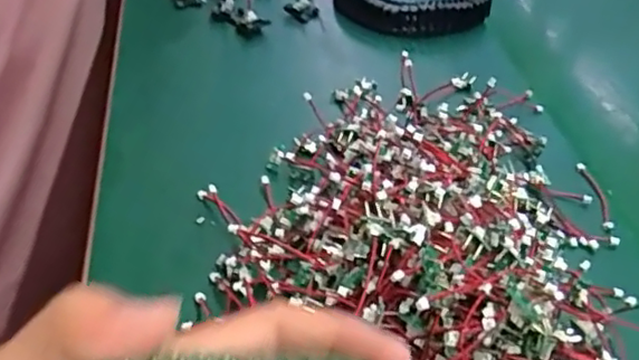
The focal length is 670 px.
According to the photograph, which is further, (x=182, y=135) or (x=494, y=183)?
(x=182, y=135)

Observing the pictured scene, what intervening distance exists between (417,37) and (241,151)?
168 millimetres

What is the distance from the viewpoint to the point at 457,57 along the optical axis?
51.9 centimetres

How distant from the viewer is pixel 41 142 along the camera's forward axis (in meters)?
0.672

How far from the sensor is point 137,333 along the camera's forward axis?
17.0 centimetres

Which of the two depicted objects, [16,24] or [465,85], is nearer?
[465,85]

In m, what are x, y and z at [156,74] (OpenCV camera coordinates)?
(-0.128, -0.084, 0.533)

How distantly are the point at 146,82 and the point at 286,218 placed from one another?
9.04 inches

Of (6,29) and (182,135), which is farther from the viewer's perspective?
(6,29)

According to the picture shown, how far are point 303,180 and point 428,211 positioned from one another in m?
0.107

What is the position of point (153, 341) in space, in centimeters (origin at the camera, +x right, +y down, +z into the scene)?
(-4.1, 4.0, 17.0)

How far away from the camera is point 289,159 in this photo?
405mm

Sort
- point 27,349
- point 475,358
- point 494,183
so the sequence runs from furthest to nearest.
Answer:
point 494,183 > point 475,358 > point 27,349

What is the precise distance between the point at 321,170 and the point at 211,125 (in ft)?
0.459

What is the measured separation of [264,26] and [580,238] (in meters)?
0.293

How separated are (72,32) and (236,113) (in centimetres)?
21.7

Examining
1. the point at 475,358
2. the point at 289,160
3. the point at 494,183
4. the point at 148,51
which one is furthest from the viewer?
the point at 148,51

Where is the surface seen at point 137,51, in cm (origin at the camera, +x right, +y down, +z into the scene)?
(-14.6, -10.3, 54.4)

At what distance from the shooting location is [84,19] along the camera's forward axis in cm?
60.8

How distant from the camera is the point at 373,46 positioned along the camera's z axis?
1.721 ft

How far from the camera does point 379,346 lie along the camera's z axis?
0.207m

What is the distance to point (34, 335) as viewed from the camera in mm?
169

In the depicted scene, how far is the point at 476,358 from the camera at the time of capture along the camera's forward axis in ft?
0.964
